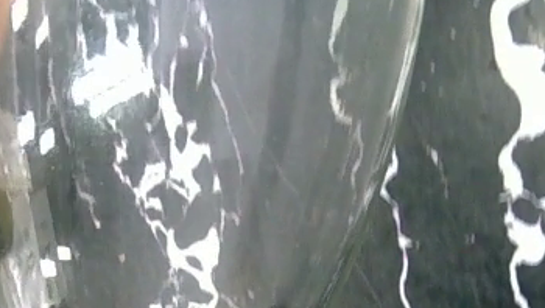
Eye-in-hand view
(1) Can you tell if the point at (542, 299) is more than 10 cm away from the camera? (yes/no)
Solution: yes
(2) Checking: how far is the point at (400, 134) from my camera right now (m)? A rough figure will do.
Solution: 0.18 m
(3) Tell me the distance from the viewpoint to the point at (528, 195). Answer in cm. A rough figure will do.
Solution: 16 cm
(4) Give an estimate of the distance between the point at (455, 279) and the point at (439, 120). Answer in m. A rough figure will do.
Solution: 0.04 m
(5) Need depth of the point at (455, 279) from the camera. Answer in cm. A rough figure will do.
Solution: 17 cm
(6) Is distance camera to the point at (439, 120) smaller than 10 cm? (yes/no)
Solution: no
